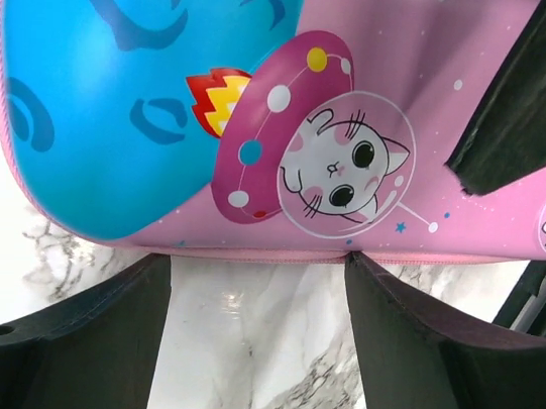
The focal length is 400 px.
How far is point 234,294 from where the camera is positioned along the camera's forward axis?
17.2cm

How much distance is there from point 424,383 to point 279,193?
0.207 ft

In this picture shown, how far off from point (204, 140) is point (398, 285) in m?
0.065

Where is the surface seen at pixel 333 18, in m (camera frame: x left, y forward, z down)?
(-0.016, 0.102, -0.048)

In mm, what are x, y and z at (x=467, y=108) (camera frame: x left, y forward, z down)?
(-60, 120, -29)

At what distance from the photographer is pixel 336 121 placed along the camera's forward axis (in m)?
0.111

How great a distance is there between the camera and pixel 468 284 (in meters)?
0.195

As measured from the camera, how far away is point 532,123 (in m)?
0.069

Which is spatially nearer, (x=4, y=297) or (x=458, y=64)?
(x=458, y=64)

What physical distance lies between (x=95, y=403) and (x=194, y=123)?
0.227ft

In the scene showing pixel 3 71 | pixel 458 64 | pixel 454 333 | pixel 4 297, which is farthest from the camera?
pixel 4 297

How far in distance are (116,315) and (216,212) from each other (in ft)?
0.126

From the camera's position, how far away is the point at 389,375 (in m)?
0.095

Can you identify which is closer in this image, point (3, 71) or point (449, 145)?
point (3, 71)

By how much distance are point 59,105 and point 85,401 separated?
2.64 inches

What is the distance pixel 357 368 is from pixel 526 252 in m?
0.094

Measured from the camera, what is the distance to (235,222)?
0.120 meters

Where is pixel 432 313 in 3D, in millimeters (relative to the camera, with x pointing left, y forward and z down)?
(-35, 87, 24)

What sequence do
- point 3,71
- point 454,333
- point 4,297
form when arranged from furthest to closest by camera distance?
point 4,297
point 3,71
point 454,333

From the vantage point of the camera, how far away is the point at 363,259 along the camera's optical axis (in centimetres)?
13.4

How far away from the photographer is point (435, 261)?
154 mm

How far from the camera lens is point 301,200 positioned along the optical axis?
119mm

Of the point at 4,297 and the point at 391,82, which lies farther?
the point at 4,297
